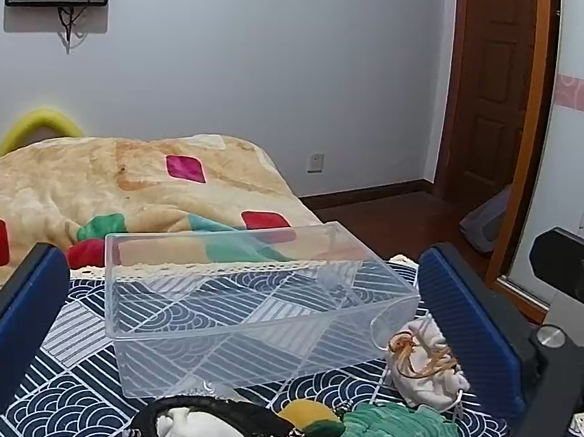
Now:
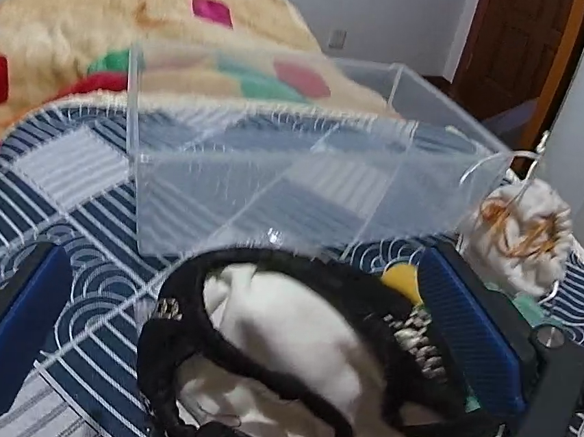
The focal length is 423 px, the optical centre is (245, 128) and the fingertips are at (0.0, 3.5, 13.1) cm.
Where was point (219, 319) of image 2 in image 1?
out of view
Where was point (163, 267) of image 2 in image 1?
[142, 406]
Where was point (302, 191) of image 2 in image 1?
[252, 341]
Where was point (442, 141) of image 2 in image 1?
[383, 278]
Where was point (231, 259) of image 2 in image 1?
[173, 404]
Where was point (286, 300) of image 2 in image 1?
[210, 428]
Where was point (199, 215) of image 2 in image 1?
[168, 367]
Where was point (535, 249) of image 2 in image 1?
[439, 367]
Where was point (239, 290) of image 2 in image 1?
[178, 423]
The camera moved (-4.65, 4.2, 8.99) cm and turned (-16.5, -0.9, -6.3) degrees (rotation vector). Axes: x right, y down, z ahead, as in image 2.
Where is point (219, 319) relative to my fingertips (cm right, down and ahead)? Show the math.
In image 1: out of view, so can't triangulate
Depth by eye ≈ 13.4 cm
Right of the camera ≈ -0.9 cm
Down from the camera ≈ 6.6 cm
Offset = (right, down, depth) - fingertips = (-0.9, 6.6, 13.4) - (0.0, 3.5, 13.1) = (-0.9, 3.1, 0.3) cm
Between the fingers? no
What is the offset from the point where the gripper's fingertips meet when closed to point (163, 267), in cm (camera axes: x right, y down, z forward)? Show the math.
In image 1: (142, 406)
Lens distortion: too large to triangulate
Depth by eye ≈ 22.4 cm
Right of the camera ≈ -4.6 cm
Down from the camera ≈ 7.8 cm
Offset = (right, down, depth) - fingertips = (-4.6, 7.8, 22.4) - (0.0, 3.5, 13.1) = (-4.6, 4.3, 9.3) cm
Between the fingers? no
